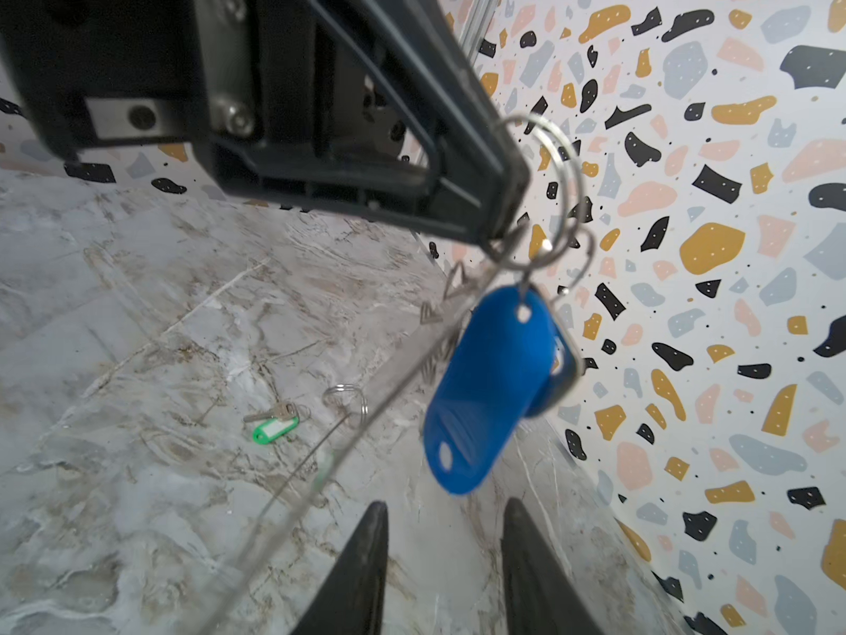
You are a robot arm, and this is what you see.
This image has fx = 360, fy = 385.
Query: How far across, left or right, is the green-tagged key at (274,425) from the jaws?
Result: 0.18 m to the left
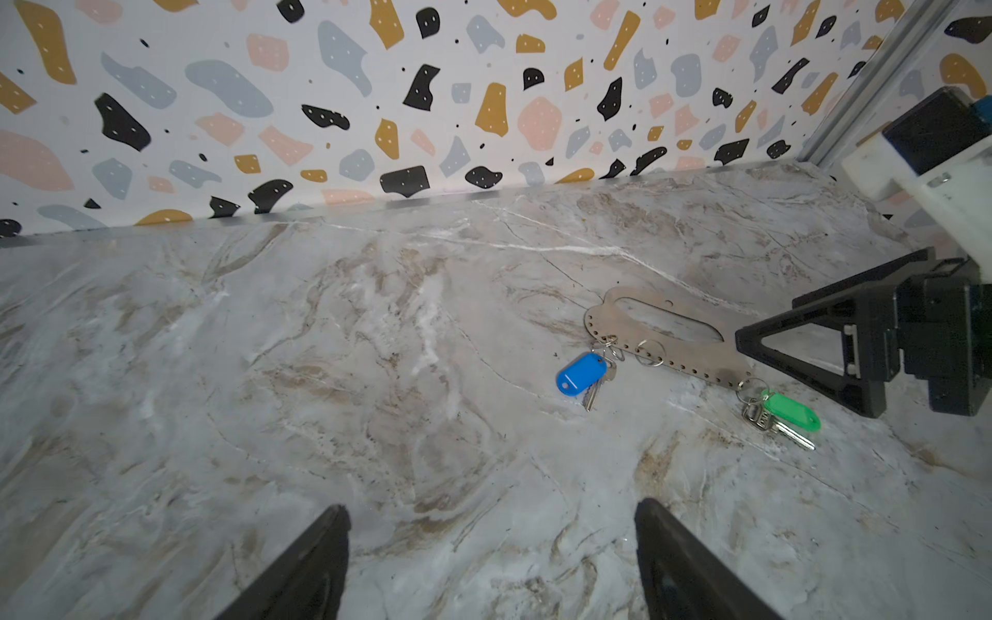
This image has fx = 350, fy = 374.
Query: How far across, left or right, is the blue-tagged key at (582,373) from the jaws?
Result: 0.08 m to the right
